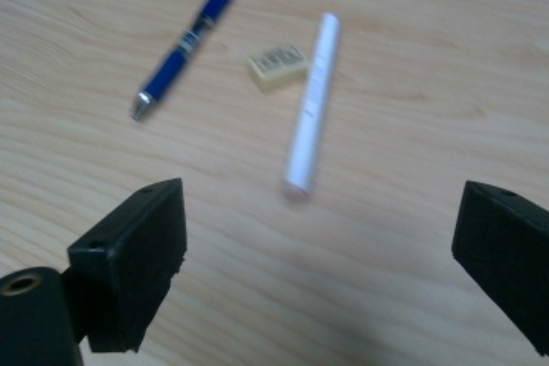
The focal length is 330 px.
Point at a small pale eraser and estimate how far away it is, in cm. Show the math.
Position in the image: (278, 64)
Edges: (252, 75), (304, 56)
Apparent size = √((304 - 252)² + (75 - 56)²) = 55 px
Actual size ≈ 3.4 cm
Distance from the camera = focal length · actual size / apparent size = 330 · 3.4 / 55 = 20.4 cm
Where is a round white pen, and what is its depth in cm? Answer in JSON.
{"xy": [299, 176], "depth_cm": 15.7}
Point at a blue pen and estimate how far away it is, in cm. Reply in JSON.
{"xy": [150, 95], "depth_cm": 19.1}
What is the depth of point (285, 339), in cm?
13.0
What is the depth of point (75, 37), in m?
0.236
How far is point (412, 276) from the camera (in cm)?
14.4
